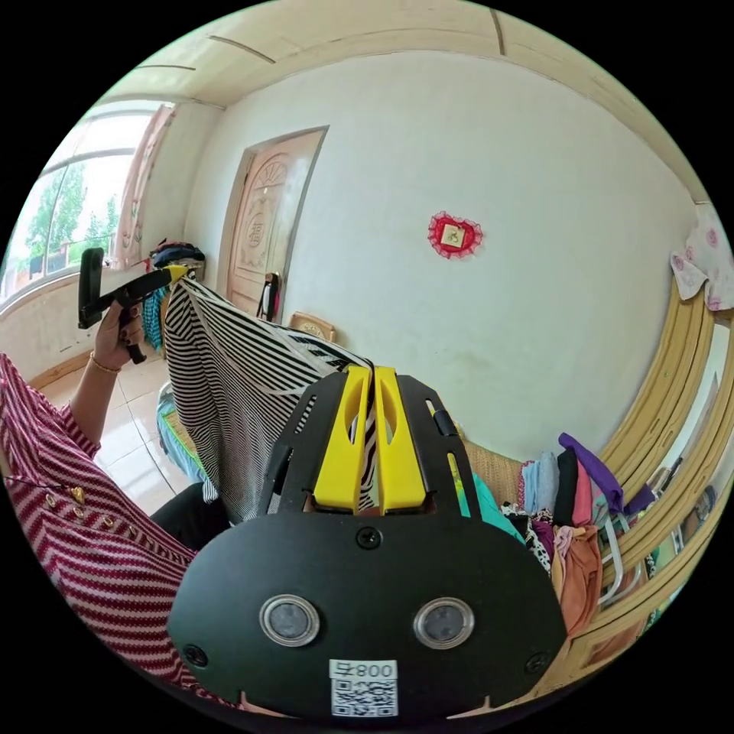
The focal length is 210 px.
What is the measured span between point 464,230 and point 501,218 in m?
0.29

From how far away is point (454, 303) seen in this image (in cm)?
141.5

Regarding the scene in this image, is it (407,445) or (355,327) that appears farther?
(355,327)

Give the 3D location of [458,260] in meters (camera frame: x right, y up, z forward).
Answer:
(0.622, 0.798, 1.320)

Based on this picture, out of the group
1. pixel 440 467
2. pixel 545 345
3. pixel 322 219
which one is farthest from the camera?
pixel 322 219

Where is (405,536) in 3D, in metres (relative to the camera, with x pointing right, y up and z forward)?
(0.009, -0.041, 0.045)

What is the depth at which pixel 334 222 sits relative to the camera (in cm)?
160.9

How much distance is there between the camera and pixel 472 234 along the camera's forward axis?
3.997 ft

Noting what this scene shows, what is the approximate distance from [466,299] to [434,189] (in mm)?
884

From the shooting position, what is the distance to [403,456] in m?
0.07

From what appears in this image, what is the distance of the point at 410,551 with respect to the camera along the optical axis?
0.04m

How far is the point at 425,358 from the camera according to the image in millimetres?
1611

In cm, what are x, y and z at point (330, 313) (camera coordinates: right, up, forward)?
(-35.8, 54.7, 187.6)

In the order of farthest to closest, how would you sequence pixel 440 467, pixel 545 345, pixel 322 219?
pixel 322 219 → pixel 545 345 → pixel 440 467

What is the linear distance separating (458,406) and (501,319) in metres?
0.72

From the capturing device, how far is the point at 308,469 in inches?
2.59

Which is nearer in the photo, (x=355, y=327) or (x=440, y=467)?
(x=440, y=467)

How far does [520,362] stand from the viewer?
4.276 ft

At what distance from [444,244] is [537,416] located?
4.757ft

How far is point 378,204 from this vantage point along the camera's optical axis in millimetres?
1410

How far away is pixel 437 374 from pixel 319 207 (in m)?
1.83

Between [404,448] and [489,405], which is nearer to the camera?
[404,448]

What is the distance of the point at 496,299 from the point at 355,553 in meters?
1.61
